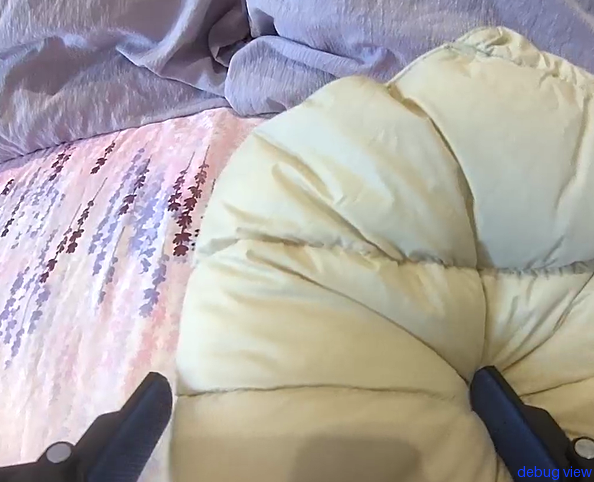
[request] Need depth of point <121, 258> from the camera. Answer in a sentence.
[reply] That's 19.2 cm.
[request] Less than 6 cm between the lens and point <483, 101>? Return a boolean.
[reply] false
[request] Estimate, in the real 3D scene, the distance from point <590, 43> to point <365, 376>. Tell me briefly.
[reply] Just about 29.0 cm.
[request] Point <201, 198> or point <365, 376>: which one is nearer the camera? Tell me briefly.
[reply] Point <365, 376>, it seems.
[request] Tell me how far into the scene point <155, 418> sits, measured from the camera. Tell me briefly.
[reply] Around 8.9 cm.
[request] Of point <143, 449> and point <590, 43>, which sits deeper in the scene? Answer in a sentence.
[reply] Point <590, 43> is the more distant one.
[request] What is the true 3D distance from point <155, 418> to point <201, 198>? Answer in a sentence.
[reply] They're about 14.8 cm apart.
